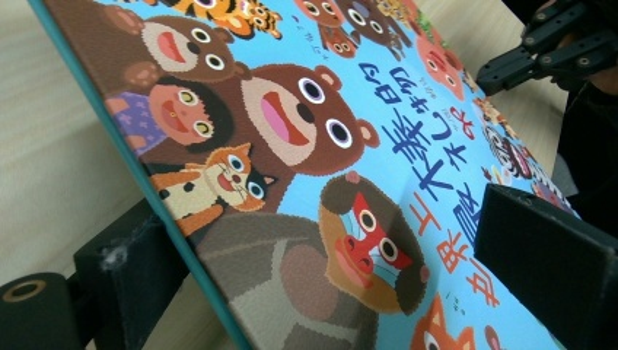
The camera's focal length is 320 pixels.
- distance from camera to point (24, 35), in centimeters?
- 14.3 cm
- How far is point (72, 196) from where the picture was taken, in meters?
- 0.127 m
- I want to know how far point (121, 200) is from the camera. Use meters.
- 0.134 m
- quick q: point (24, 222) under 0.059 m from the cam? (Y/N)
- N
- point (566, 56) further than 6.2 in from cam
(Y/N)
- Y
